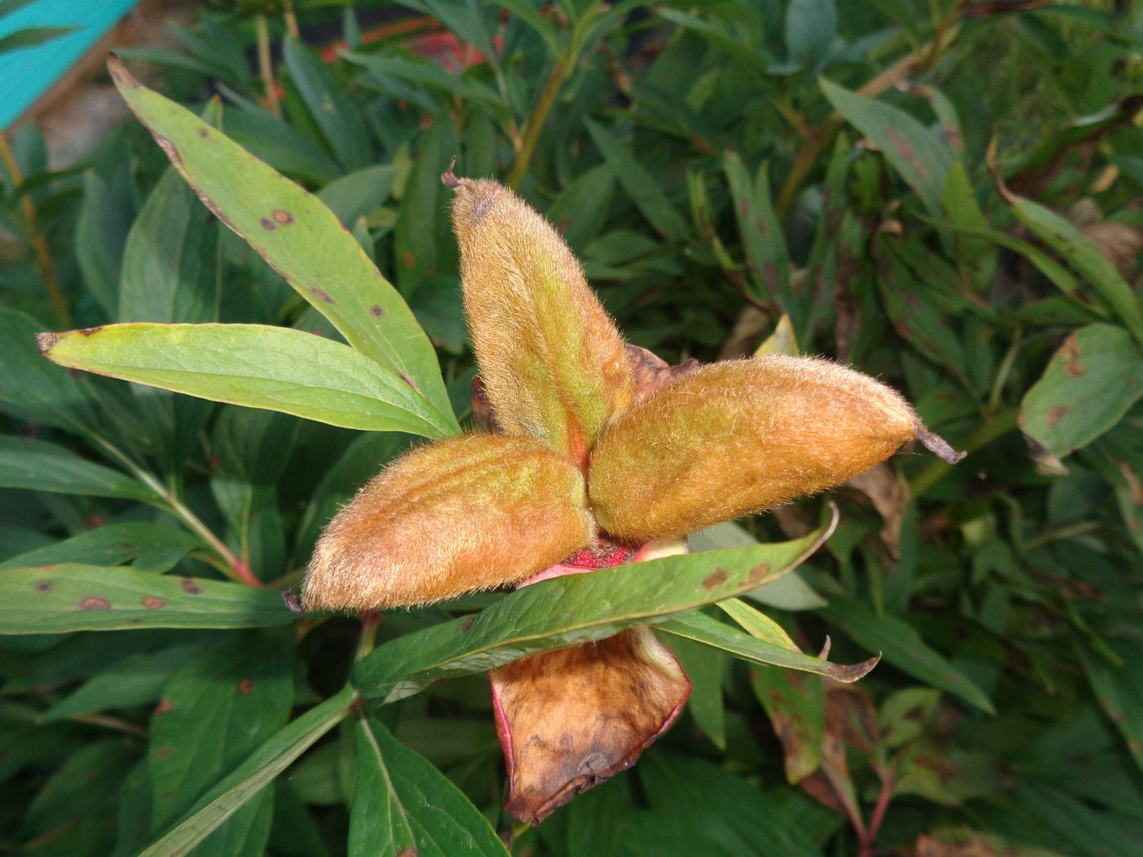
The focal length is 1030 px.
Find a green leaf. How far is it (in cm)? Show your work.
Pixel: (574, 614)
Edge pixels: (354, 679), (825, 539)
Span in the image = √((825 - 354)² + (679 - 539)²) = 491 px
Physical span ≈ 4.9 cm
Depth = focal length · physical span / span in the image = 1030 · 4.9 / 491 = 10.3 cm
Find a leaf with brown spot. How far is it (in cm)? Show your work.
Pixel: (254, 373)
Edge pixels: (45, 342), (449, 410)
Span in the image = √((449 - 45)² + (410 - 342)²) = 410 px
Physical span ≈ 4.8 cm
Depth = focal length · physical span / span in the image = 1030 · 4.8 / 410 = 12.1 cm
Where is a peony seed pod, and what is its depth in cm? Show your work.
Pixel: (742, 443)
Edge pixels: (591, 485), (906, 402)
Span in the image = √((906 - 591)² + (485 - 402)²) = 326 px
Physical span ≈ 3.6 cm
Depth = focal length · physical span / span in the image = 1030 · 3.6 / 326 = 11.4 cm
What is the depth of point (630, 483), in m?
0.121
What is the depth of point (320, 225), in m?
0.141
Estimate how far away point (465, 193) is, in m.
0.132
